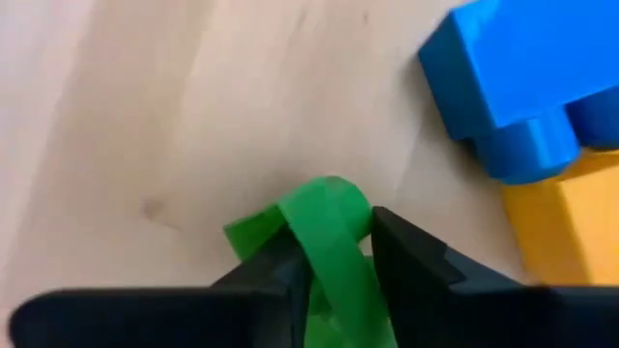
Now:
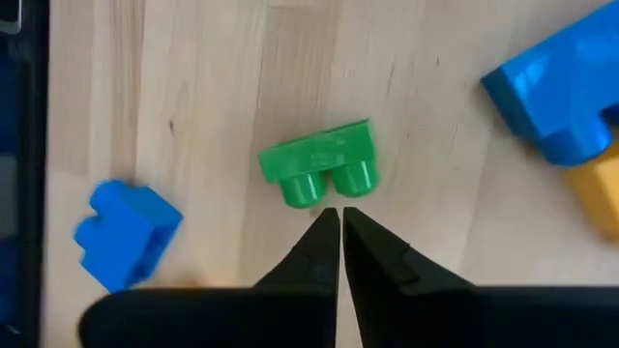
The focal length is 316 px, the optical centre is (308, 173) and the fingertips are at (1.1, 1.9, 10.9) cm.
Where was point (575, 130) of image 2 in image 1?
[537, 125]
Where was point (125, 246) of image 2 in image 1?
out of view
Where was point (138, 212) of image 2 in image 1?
out of view
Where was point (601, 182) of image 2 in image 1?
[566, 207]
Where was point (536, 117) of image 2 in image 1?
[489, 95]
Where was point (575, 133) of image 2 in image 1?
[536, 131]
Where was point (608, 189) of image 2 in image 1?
[574, 219]
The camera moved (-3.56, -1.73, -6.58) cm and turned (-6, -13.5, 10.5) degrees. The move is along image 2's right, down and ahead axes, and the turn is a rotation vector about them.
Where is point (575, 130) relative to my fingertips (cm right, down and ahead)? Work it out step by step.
Same point in image 1: (537, 125)
Lens distortion: small
Corrected for the turn = (537, 125) rotated by (6, 13.5, -10.5) degrees = (667, 13)
Parallax in y = 13 − 130 = -117 px
Pixels from centre = 13 − 173 = -160 px
Depth = (focal length × move down − pixels from centre × move ahead) / parallax = (316 × (-1.73) − (-160) × (-6.58)) / (-117) = (-546.68 − 1052.8) / (-117) = -1599.48 / (-117) = 13.7 cm
Right of the camera ≈ 11.8 cm
Down from the camera ≈ -1.9 cm
From the fingertips = (right, down, depth) − fingertips = (11.8, -1.9, 13.7) − (1.1, 1.9, 10.9) = (10.7, -3.8, 2.8) cm
Is that point where the fingertips would close? no
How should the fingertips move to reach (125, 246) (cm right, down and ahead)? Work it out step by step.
Same point in image 1: out of view, so can't triangulate
Depth ≈ 20.8 cm
Right of the camera ≈ -12.2 cm
Down from the camera ≈ 4.8 cm
From the fingertips = (right, down, depth) − fingertips = (-12.2, 4.8, 20.8) − (1.1, 1.9, 10.9) = (-13.3, 2.9, 9.9) cm
Is that point where the fingertips would close? no
